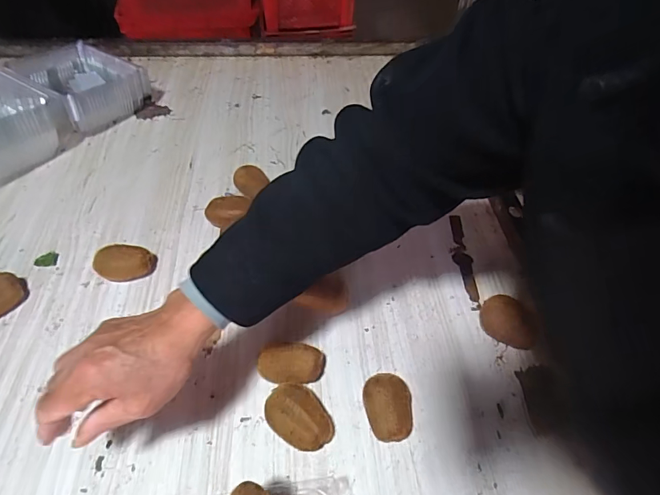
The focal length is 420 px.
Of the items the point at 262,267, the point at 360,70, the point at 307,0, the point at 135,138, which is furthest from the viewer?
the point at 307,0

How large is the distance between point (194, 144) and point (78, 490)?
1.753 ft

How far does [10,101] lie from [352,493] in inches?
32.17

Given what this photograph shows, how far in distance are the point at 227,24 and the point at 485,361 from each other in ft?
5.401

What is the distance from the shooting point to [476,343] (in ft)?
1.739

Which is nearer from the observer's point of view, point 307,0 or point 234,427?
point 234,427

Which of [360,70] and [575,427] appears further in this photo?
[360,70]

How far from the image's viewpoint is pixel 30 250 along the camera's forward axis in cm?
58.9

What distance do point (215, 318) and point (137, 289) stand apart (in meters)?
0.266

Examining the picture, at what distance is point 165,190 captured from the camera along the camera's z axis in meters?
0.675

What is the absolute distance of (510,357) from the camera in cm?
51.8

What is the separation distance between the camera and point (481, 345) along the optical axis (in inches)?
20.77

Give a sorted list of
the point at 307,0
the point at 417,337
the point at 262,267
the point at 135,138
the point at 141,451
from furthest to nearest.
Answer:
the point at 307,0
the point at 135,138
the point at 417,337
the point at 141,451
the point at 262,267

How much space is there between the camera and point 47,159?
2.293ft

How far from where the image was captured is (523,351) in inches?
20.54

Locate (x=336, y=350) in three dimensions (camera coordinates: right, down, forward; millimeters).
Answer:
(8, 127, 517)

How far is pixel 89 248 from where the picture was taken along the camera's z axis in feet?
1.952

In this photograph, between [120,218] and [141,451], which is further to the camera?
[120,218]

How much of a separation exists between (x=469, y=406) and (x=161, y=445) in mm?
339

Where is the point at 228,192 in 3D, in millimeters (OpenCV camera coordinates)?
(-165, -90, 685)

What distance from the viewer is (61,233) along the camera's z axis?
60.9cm

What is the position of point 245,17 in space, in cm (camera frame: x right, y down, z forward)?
(-32.5, -88.2, 161.0)

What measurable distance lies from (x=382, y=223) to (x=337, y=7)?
4.964 feet
